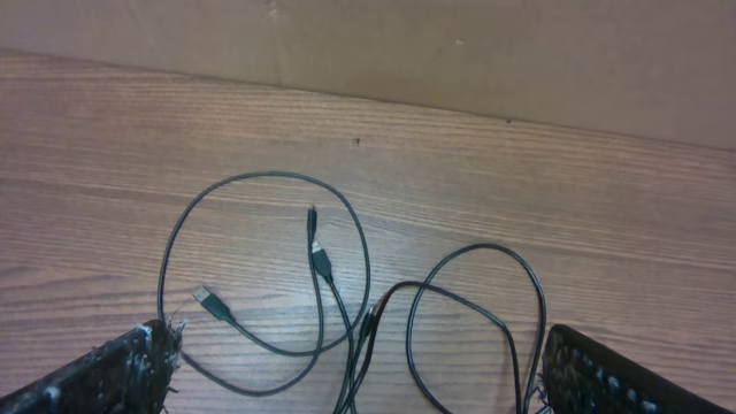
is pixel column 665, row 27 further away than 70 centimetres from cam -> No.
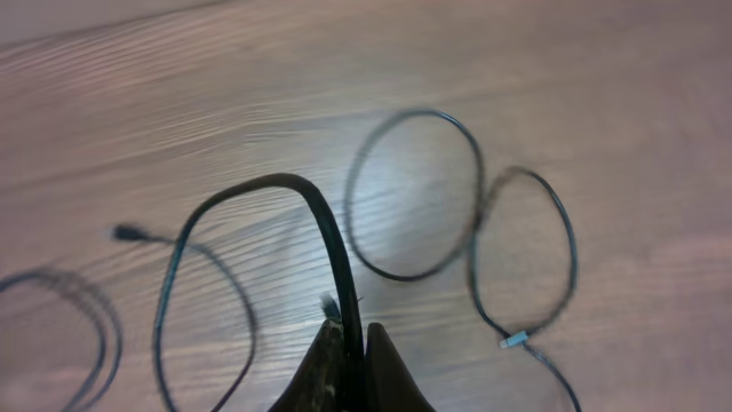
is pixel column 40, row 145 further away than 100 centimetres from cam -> No.
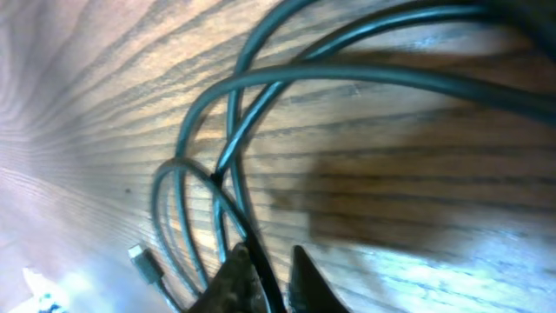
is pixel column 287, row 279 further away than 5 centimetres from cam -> Yes.
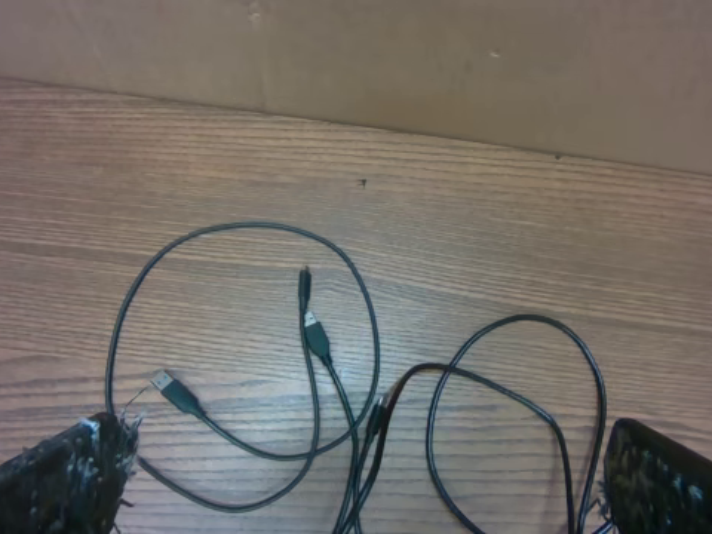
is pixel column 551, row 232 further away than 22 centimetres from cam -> Yes.
